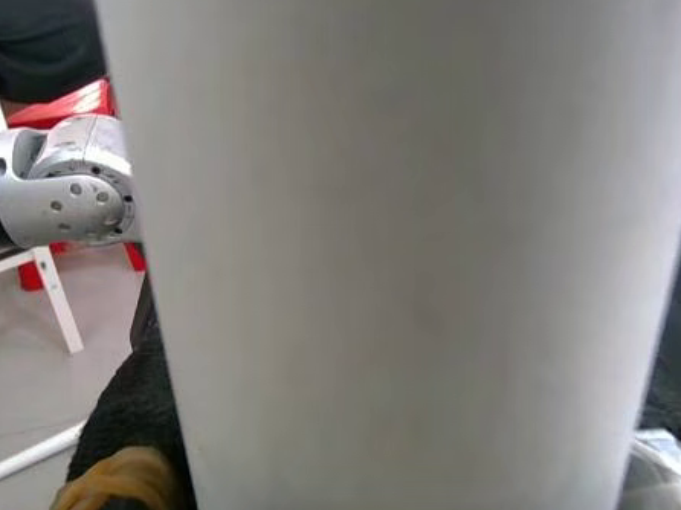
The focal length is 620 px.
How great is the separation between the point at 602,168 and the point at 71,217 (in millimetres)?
264

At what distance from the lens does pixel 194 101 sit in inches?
1.83

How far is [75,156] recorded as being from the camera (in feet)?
0.846

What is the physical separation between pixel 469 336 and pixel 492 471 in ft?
0.050

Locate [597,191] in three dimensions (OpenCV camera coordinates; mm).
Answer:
(19, -5, 47)

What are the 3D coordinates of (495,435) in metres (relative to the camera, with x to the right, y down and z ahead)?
(0.013, 0.016, 0.056)

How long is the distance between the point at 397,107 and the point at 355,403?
26 mm

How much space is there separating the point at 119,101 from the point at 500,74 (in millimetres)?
32

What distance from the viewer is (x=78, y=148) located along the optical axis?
0.855 feet

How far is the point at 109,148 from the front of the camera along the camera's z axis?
26.5 cm

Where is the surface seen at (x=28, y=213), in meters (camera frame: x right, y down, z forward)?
(-0.138, -0.019, 0.264)

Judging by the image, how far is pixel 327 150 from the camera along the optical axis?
4.5 centimetres

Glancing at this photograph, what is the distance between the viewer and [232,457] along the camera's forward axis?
0.062 m

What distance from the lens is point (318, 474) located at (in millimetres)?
59

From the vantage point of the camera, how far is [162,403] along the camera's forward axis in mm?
72

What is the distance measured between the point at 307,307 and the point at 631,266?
0.027 meters

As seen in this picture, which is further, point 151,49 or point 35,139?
point 35,139

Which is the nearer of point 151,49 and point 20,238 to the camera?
point 151,49

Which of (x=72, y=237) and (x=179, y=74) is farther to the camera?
(x=72, y=237)

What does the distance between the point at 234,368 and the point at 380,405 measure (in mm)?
13

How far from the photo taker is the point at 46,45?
1073 mm
